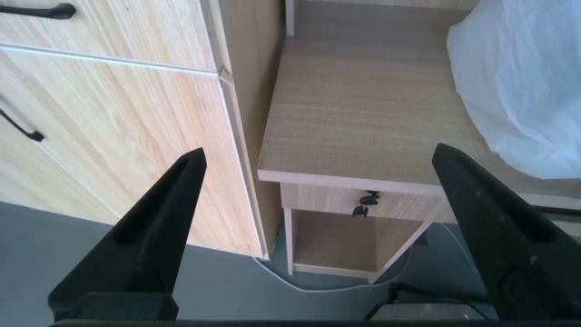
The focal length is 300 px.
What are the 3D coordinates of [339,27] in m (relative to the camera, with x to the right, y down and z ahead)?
(0.105, -0.291, 0.614)

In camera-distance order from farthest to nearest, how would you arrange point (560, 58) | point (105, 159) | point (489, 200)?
point (105, 159) → point (560, 58) → point (489, 200)

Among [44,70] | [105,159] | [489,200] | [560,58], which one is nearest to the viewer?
[489,200]

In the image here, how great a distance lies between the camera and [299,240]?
95.5 cm

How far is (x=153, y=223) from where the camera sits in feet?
0.29

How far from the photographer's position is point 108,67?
388 millimetres

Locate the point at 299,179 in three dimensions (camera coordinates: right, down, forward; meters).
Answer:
(0.014, 0.014, 0.419)

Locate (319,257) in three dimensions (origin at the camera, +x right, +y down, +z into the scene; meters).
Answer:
(0.094, 0.274, 0.935)

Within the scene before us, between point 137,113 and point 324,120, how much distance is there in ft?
0.94

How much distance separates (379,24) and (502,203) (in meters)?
0.63

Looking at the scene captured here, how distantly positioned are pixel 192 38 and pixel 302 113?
20.2 cm

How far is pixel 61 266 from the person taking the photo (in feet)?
3.49

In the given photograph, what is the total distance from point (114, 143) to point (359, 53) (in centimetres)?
47.9

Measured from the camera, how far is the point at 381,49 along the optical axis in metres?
0.57

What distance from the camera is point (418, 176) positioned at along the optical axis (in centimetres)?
41.0

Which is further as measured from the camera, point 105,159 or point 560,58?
point 105,159

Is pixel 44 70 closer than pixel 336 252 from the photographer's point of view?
Yes

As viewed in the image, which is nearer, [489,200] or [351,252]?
[489,200]

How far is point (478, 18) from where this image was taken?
1.517ft

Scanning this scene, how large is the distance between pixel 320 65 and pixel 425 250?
821mm

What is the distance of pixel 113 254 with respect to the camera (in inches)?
3.10

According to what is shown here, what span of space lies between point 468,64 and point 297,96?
0.28m

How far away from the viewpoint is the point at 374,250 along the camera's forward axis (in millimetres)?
944
